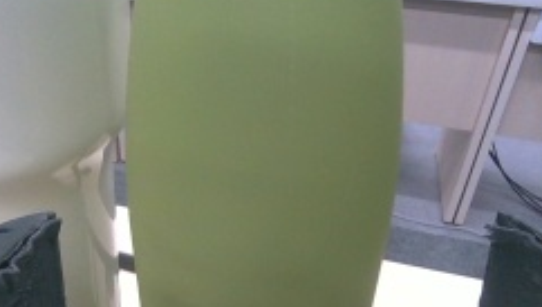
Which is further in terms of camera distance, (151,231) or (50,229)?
(151,231)

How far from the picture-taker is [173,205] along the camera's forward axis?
0.343 ft

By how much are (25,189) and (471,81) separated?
150.0cm

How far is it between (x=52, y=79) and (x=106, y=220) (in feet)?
0.202

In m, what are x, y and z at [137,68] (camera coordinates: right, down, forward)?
(-0.028, -0.018, 0.103)

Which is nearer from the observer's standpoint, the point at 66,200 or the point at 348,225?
the point at 348,225

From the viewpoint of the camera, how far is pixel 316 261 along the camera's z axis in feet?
0.349

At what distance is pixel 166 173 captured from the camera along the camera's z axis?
0.103 m

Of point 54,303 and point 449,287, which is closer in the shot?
point 54,303

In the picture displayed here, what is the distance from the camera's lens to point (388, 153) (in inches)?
4.26

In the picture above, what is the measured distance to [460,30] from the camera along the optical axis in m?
1.412

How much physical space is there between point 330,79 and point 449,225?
5.621 feet

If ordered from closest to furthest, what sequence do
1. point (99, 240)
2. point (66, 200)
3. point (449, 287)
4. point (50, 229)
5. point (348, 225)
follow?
1. point (50, 229)
2. point (348, 225)
3. point (66, 200)
4. point (99, 240)
5. point (449, 287)

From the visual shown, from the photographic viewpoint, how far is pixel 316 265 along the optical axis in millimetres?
107

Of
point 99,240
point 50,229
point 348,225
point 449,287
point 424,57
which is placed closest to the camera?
point 50,229

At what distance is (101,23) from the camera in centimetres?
12.8

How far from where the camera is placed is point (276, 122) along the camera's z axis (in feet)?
0.307

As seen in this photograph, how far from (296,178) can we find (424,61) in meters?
1.462

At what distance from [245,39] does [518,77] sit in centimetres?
152.8

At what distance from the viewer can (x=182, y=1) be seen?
9.1 centimetres

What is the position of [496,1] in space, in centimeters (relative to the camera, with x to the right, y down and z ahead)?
(56.1, -37.9, 132.0)

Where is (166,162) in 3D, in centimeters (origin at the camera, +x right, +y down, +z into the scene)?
(-2.2, 0.2, 10.2)
